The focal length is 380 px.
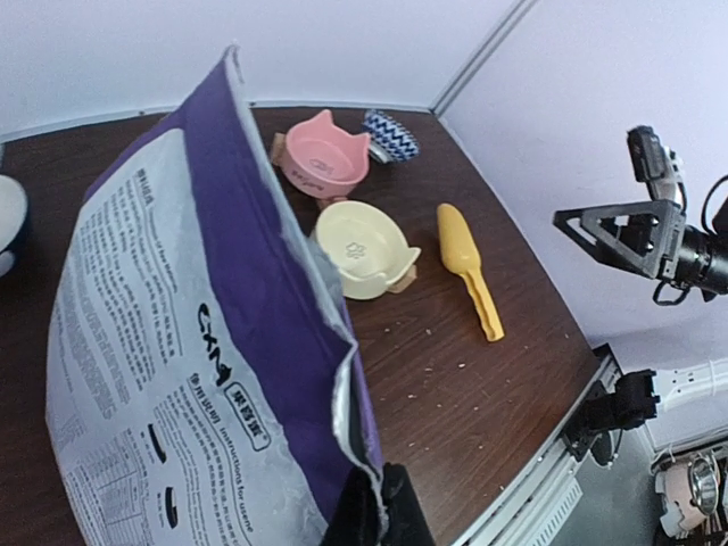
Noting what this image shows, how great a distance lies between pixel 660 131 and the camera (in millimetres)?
550

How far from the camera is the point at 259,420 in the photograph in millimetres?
118

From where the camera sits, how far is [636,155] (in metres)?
0.30

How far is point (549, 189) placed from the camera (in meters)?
0.77

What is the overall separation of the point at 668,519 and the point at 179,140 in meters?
0.98

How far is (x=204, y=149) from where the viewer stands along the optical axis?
13.3cm

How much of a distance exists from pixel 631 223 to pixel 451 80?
714 millimetres

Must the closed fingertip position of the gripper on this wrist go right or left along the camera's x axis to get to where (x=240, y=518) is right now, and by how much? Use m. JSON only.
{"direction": "left", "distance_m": 0.050}

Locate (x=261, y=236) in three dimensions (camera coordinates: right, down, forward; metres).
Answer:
(-0.035, -0.015, 0.114)

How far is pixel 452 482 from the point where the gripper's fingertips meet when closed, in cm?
39.2

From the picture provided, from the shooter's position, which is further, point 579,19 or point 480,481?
point 579,19

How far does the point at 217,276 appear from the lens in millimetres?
128

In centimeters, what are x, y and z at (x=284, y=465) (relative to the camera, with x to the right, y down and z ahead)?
(-2.9, 5.9, 11.2)

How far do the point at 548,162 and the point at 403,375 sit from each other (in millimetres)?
586

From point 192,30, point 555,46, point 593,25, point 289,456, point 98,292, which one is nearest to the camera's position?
point 289,456

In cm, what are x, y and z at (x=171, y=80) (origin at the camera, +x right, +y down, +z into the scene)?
(-30.6, -30.9, 46.8)

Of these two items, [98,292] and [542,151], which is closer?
[98,292]

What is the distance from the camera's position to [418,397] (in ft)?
1.51

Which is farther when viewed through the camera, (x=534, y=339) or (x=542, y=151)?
(x=542, y=151)

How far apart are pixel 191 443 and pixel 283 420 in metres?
0.05

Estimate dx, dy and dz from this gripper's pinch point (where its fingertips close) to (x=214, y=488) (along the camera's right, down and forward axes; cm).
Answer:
(-6.2, 2.5, 3.1)

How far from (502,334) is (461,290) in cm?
9.6

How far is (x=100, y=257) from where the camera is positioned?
16.0 centimetres

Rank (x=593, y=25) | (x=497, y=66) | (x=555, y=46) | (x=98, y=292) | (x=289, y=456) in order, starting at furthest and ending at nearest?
(x=497, y=66)
(x=555, y=46)
(x=593, y=25)
(x=98, y=292)
(x=289, y=456)

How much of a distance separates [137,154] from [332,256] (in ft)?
1.04

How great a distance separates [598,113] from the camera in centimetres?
63.2

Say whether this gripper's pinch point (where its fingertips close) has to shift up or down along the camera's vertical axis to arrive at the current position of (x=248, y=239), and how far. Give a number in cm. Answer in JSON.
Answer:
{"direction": "up", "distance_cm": 6.7}
